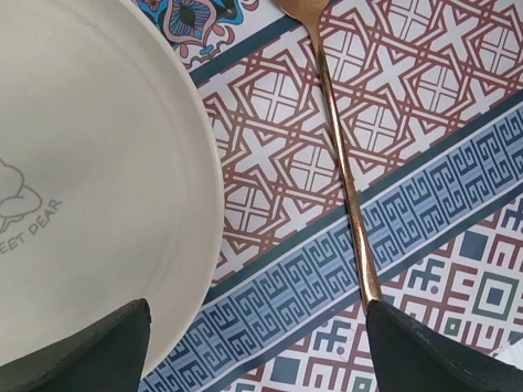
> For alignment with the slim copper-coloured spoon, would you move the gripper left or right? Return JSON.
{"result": "right"}
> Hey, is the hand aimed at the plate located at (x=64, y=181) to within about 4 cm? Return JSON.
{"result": false}
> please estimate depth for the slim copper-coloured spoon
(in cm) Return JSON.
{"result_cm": 19.7}
